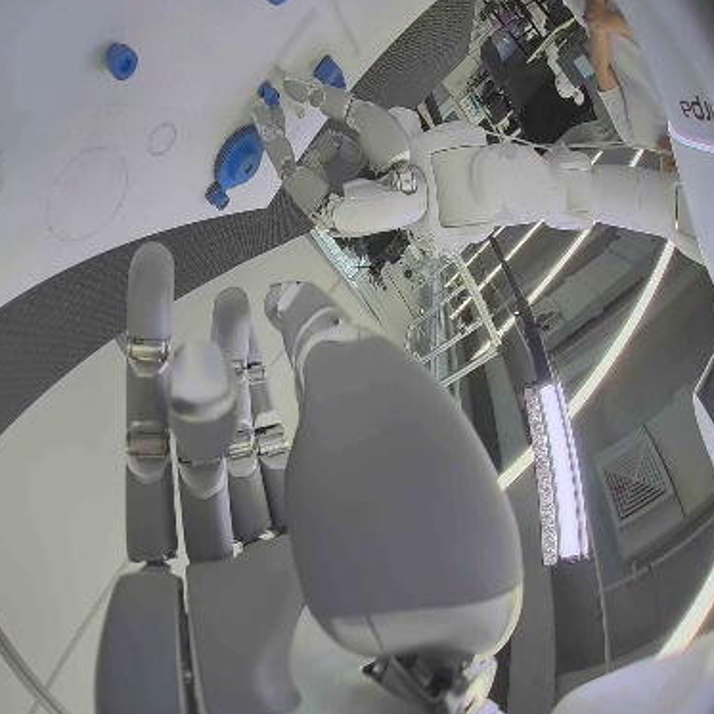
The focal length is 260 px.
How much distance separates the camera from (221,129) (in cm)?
17.3

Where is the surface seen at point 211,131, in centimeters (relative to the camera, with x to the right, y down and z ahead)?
(-11.7, -15.8, 16.6)

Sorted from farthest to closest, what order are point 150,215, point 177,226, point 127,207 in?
1. point 177,226
2. point 150,215
3. point 127,207

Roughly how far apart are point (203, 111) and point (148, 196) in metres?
0.07

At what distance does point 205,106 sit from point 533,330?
0.81 metres

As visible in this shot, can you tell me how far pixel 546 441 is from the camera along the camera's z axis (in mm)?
534

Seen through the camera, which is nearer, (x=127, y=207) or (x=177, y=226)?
(x=127, y=207)

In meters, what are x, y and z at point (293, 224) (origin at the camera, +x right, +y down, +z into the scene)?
(-0.146, -0.257, 0.579)

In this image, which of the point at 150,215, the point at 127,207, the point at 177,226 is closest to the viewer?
the point at 127,207

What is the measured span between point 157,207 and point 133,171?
0.177 ft

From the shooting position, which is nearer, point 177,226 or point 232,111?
point 232,111

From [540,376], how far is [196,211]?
2.567 feet

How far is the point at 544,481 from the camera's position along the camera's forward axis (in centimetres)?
50.2

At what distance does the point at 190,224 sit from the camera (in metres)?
0.24

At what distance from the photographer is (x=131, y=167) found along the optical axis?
0.12m

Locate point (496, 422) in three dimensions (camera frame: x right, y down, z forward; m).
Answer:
(1.394, 0.491, 2.344)

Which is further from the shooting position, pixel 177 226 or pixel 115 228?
pixel 177 226

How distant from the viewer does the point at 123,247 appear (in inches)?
6.47

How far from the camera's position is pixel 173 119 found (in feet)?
0.41

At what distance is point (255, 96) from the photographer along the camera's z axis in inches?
6.90

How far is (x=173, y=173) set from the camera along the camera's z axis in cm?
16.2

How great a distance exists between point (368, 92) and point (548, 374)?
2.164 ft

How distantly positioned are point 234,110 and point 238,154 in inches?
1.55
